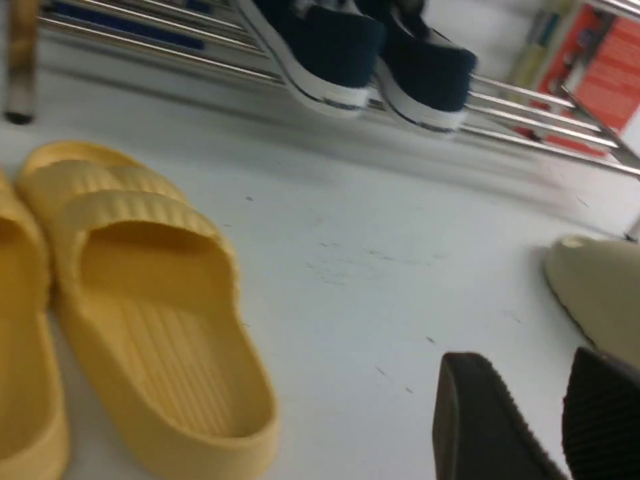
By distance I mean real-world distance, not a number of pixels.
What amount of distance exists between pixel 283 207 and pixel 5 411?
0.907 ft

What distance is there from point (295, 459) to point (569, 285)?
1.041ft

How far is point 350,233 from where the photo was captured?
1.633 feet

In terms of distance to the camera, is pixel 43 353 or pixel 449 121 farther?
pixel 449 121

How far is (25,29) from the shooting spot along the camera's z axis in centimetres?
41.3

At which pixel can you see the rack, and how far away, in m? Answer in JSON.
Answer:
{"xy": [532, 113], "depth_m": 0.749}

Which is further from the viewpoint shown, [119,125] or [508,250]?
[508,250]

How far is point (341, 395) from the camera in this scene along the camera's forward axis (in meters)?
0.36

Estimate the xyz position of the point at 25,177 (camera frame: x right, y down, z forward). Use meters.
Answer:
(-0.174, -0.037, 0.351)

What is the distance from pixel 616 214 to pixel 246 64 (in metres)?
0.48

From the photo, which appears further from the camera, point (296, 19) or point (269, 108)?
point (269, 108)

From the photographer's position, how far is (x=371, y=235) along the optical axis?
508mm

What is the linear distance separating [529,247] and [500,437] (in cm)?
54.2

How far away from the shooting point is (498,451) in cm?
8.5

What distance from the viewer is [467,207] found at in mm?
615

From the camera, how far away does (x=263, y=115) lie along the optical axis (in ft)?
1.98

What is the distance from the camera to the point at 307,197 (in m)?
0.51

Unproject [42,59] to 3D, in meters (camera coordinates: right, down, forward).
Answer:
(-0.245, -0.159, 0.526)
